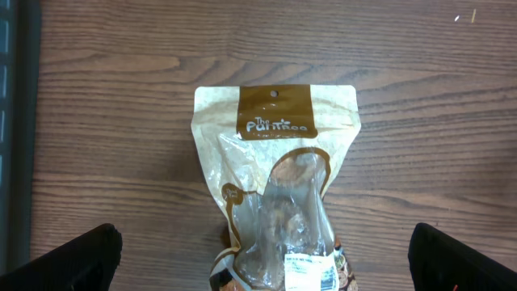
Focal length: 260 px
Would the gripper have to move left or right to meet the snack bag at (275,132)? right
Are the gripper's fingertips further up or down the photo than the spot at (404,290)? up
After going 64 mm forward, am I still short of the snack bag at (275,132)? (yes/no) yes
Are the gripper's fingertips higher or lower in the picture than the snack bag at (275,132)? lower
